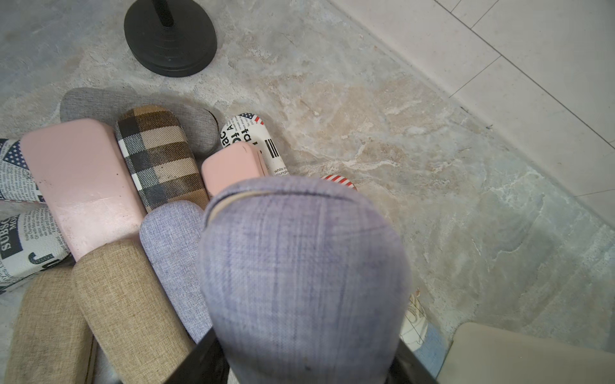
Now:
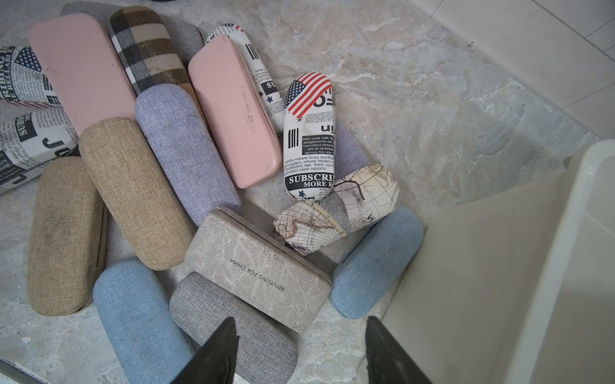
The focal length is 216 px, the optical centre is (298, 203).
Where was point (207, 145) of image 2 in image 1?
hidden
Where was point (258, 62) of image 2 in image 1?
[277, 161]
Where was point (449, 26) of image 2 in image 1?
[469, 111]
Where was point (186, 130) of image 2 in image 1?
[197, 255]
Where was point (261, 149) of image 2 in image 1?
hidden
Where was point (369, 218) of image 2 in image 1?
hidden
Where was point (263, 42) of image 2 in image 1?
[282, 124]
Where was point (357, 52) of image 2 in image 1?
[378, 136]
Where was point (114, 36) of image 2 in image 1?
[122, 139]
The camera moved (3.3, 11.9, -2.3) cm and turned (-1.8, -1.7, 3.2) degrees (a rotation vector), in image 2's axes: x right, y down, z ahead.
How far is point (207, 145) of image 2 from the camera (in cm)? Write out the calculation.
In image 1: hidden, so can't triangulate
Depth ≈ 24.3 cm
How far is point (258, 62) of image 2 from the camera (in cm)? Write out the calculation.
In image 1: (277, 161)
Lens distortion: small, but non-square pixels can throw off triangulation
Depth ≈ 28.9 cm
